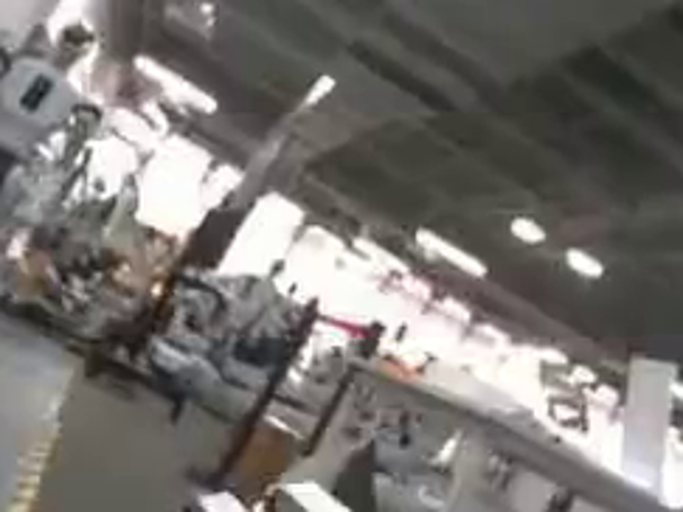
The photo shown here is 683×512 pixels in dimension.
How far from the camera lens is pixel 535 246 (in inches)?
354.07

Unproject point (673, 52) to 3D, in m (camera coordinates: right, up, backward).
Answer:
(2.098, 1.295, -5.628)

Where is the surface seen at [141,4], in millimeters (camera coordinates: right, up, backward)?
(-1852, 2405, -9353)

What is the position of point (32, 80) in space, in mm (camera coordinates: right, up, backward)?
(-1561, 910, -5166)

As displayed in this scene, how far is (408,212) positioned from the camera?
9016 mm

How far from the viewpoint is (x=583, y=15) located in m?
4.939

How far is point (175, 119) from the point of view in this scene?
9.153m

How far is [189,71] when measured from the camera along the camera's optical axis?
9.224 metres

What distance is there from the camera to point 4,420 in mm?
4535

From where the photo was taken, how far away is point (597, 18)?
4.876 meters

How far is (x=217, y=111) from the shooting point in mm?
9155

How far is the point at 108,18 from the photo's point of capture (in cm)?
927.8

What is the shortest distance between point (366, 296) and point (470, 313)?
0.923 meters
